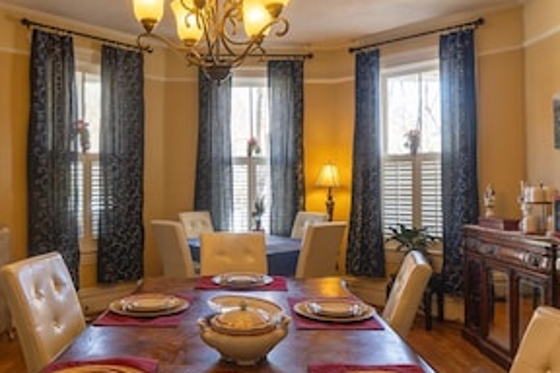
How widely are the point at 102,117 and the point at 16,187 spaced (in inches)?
40.4

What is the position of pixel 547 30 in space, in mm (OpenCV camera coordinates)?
(1998, -1181, 3907)

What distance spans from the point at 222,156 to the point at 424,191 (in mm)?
2059

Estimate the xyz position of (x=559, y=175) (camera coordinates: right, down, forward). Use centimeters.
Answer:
(202, -7, 377)

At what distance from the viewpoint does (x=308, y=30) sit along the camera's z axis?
4.83 metres

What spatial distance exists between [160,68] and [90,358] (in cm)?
419

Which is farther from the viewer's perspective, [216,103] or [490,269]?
[216,103]

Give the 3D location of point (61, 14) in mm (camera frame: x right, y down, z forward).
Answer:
(-1971, -1532, 4292)

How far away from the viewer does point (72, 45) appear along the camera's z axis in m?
4.41

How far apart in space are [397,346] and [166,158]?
4.06 m

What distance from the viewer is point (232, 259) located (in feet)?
9.76

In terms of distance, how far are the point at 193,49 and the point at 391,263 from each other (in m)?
3.47

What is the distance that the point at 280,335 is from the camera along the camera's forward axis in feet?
4.44

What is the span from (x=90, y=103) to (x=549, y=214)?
159 inches

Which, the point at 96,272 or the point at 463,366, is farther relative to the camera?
the point at 96,272

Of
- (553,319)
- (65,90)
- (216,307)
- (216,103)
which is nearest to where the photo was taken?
(553,319)

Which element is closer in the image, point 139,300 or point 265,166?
point 139,300

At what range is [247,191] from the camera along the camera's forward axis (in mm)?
5322

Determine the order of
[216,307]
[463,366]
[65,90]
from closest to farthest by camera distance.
[216,307] → [463,366] → [65,90]

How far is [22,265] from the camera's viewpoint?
1696 millimetres

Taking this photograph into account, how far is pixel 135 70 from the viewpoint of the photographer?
483 centimetres

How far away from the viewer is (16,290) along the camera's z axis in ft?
5.30

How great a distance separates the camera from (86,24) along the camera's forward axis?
454cm
